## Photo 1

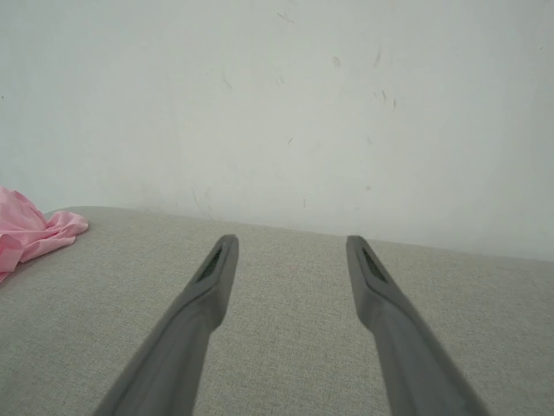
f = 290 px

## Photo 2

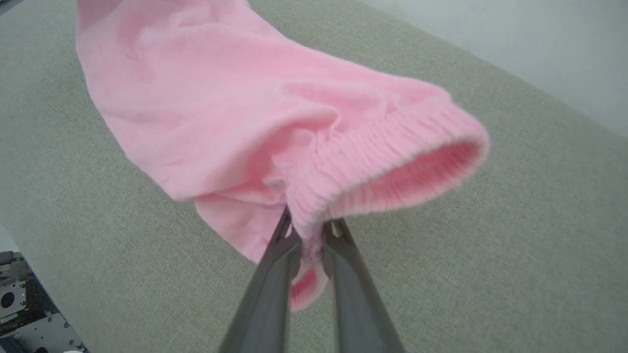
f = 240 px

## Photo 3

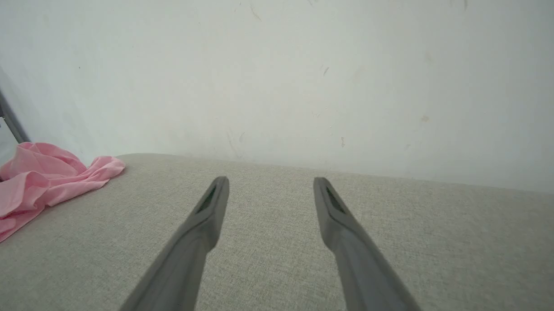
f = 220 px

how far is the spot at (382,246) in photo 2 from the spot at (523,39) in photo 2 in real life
~0.400 m

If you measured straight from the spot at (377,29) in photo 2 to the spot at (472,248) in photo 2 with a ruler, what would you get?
0.277 m or so.

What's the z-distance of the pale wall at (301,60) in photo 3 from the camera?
I'd estimate 0.379 m.

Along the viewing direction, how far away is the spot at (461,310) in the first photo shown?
Roughly 0.297 m.

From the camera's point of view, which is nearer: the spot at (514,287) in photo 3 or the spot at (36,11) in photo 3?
The spot at (514,287) in photo 3 is nearer the lens.

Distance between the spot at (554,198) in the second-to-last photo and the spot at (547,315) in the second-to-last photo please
~0.102 m

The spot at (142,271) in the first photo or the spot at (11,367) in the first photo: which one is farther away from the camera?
The spot at (142,271) in the first photo is further.

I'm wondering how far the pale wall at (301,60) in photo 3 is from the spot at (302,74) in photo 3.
My estimate is 0.023 m.

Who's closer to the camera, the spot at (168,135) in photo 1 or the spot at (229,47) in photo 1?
Should be the spot at (229,47) in photo 1.

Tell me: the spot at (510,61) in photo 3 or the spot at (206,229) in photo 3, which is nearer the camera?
The spot at (206,229) in photo 3 sits closer.

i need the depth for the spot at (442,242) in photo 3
0.176 m or so.

